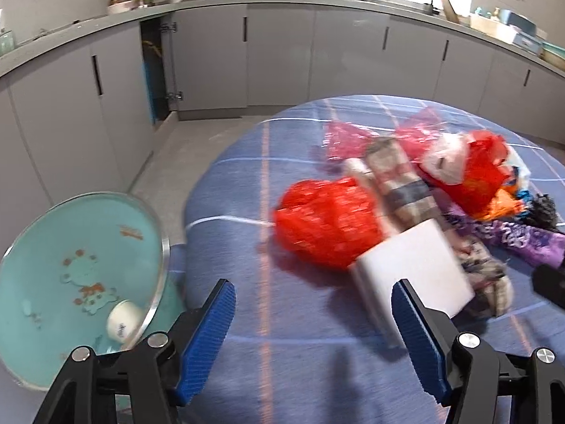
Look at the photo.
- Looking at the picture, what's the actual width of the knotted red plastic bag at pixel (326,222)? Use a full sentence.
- The true width of the knotted red plastic bag at pixel (326,222) is 6.1 centimetres.
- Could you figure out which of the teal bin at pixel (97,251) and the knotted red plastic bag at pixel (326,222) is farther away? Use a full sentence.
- Of the teal bin at pixel (97,251) and the knotted red plastic bag at pixel (326,222), the one with the larger depth is the teal bin.
